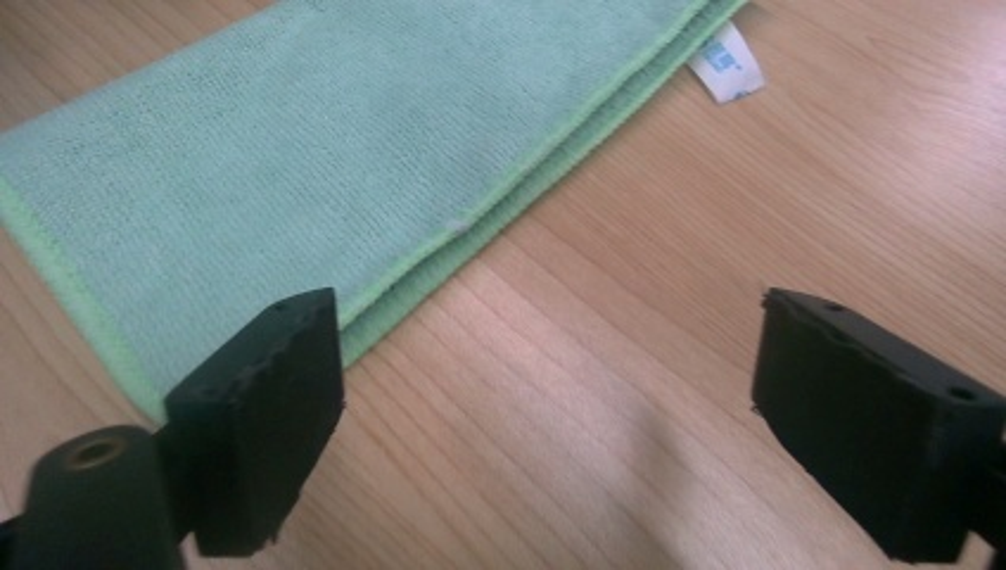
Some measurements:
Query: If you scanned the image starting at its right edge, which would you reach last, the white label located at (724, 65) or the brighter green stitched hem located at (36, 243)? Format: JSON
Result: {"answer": "the brighter green stitched hem"}
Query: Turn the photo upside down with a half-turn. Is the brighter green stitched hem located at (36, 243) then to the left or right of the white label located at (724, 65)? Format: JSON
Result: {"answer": "right"}
